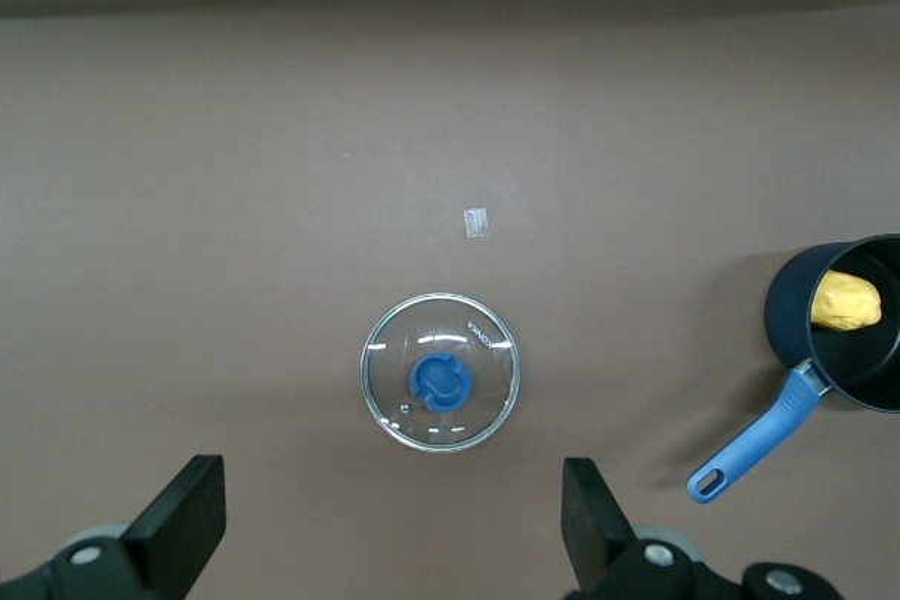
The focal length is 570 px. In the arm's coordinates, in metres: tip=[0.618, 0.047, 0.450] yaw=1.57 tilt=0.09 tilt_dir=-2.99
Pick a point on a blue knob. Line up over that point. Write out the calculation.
Blue knob: pixel (442, 382)
Where the gripper would land: (430, 310)
Gap right in the image ≈ 0.012 m
Gap up in the image ≈ -0.068 m
Image right, in the arm's axes = (cos(yaw), sin(yaw)) = (cos(1.57), sin(1.57)) = (0.001, 1.000)
Image up, in the arm's axes = (-sin(yaw), cos(yaw)) = (-1.000, 0.001)
Move = gap right × image right + gap up × image up = 0.012 × (0.001, 1.000) + (-0.068) × (-1.000, 0.001) = (0.068, 0.012) m
Target = tip + move = (0.618, 0.047) + (0.068, 0.012) = (0.686, 0.059) m
Distance to move = √(0.068² + 0.012²) = 0.069 m
Lined up to begin with (within 0.02 m)? 0.069 ≥ 0.02, so no
